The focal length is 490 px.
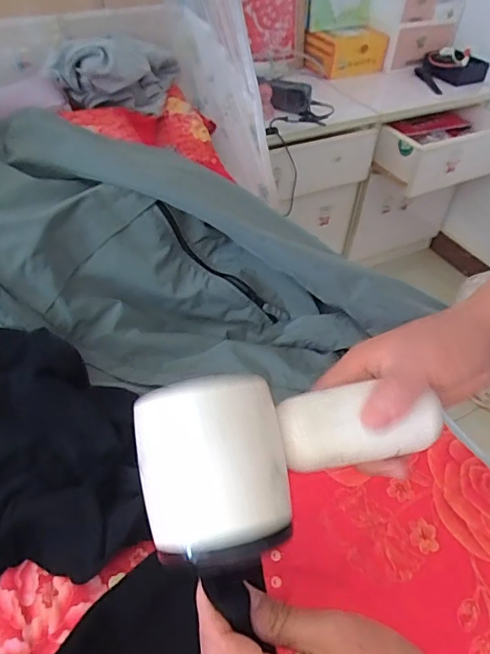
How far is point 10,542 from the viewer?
422 millimetres

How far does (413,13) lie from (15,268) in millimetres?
1374

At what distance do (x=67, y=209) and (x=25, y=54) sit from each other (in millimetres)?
516

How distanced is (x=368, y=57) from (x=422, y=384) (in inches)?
56.45

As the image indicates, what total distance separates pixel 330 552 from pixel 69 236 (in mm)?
424

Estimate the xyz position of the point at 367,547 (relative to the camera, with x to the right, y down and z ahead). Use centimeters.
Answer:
(11.7, 21.2, 46.9)

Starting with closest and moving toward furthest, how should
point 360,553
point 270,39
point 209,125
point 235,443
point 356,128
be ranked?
1. point 235,443
2. point 360,553
3. point 209,125
4. point 356,128
5. point 270,39

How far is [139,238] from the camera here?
0.58 metres

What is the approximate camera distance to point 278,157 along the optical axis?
43.34 inches

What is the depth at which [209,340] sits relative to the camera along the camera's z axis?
1.985 ft

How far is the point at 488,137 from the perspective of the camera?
4.111ft

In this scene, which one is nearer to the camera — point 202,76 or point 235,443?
point 235,443

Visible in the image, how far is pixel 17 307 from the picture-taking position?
0.53 meters

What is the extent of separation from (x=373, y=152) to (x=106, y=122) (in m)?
0.75

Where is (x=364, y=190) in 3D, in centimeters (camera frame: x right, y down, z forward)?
(32.4, -37.0, 132.6)

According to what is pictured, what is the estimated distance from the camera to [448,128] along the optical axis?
4.385 ft

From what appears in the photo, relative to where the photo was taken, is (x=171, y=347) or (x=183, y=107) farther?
(x=183, y=107)

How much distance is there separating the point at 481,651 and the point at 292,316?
38.3 cm

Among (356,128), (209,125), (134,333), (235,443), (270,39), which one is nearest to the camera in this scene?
(235,443)

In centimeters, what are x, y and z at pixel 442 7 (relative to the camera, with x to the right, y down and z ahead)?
(55.9, -90.5, 138.5)

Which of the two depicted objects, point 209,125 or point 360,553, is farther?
point 209,125

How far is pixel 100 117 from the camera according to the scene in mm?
772

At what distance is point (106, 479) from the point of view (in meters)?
0.45
